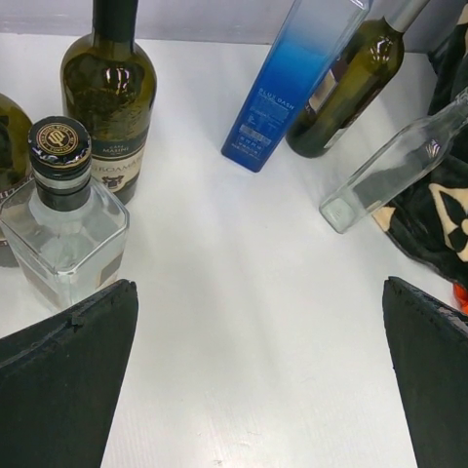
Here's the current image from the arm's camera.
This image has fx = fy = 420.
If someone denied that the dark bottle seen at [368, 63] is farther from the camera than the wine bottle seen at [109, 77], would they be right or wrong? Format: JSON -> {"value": "wrong"}
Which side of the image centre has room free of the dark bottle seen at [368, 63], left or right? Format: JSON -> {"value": "left"}
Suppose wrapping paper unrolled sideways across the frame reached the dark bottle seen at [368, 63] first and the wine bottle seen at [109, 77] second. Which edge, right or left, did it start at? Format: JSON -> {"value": "right"}
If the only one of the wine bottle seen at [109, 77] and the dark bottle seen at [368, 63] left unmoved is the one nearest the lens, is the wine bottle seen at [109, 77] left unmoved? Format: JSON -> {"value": "yes"}
